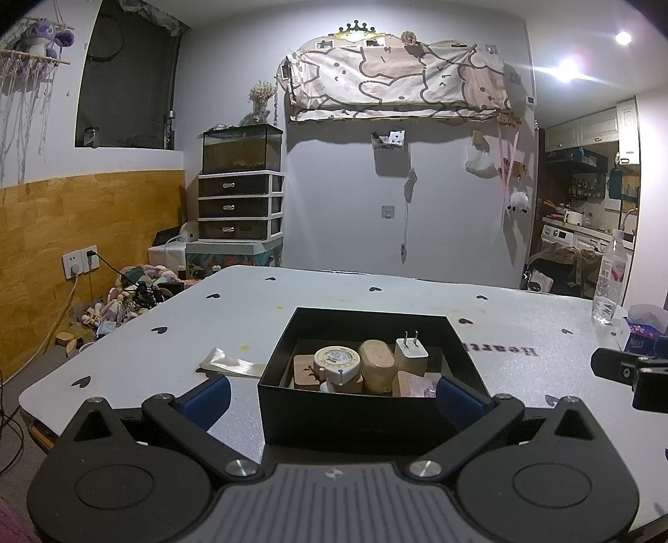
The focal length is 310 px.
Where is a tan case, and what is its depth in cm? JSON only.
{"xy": [377, 359], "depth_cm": 32.8}
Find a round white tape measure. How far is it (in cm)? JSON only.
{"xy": [338, 363], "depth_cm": 32.1}
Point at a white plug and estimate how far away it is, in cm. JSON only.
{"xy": [412, 350], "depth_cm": 32.5}
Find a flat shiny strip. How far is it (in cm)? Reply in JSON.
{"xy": [231, 365], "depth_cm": 36.1}
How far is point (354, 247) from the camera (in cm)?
132.0
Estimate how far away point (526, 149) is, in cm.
100.4
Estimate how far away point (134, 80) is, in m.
0.890
